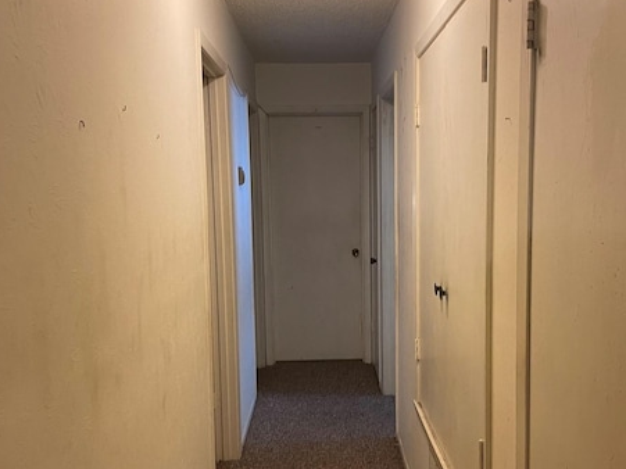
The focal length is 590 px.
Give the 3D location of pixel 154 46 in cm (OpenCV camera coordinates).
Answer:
(-42, -50, 163)

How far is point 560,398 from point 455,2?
4.03 feet

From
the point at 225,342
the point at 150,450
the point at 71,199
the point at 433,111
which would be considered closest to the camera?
the point at 71,199

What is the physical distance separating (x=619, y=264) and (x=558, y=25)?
1.52ft

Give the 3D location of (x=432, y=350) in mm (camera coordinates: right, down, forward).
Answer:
(459, 446, 2237)

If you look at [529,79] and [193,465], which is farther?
[193,465]

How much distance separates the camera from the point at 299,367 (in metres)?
4.83

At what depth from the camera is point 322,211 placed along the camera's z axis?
4892 mm

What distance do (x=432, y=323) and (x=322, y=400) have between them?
1.97m

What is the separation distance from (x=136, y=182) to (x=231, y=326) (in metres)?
1.78

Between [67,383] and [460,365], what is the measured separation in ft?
3.90

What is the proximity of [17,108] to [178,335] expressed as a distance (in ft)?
3.52

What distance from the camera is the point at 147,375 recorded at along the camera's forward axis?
1.47 metres

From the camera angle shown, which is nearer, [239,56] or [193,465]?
[193,465]

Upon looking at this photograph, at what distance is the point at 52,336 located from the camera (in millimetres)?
932

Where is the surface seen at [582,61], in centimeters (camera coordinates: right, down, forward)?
(43, -27, 94)

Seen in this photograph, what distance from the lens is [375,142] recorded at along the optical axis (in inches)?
173

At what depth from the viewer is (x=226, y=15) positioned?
3110 mm

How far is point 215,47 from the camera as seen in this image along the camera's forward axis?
2.68 m

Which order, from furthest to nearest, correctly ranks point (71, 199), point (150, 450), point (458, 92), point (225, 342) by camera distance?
1. point (225, 342)
2. point (458, 92)
3. point (150, 450)
4. point (71, 199)

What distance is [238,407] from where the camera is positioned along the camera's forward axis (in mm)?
3123

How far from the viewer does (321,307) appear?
16.2 feet

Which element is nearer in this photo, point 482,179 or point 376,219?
point 482,179
